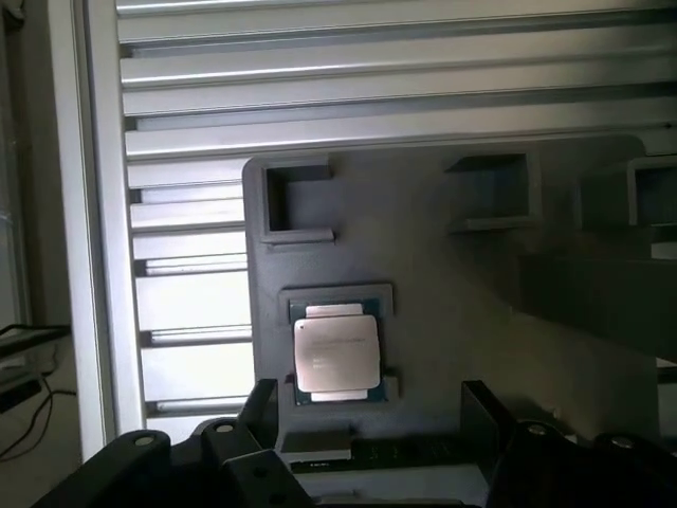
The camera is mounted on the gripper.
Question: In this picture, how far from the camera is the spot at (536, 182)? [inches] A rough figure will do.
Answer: I'd estimate 7 inches.

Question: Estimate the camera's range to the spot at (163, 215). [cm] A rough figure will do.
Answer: Its depth is about 23 centimeters.

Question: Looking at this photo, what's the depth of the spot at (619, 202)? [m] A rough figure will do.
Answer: Around 0.19 meters.

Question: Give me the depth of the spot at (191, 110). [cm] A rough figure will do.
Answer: Somewhere near 23 centimeters.

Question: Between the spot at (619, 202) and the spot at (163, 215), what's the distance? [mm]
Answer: Close to 228 millimeters.

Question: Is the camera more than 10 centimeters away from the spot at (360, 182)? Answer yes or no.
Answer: yes

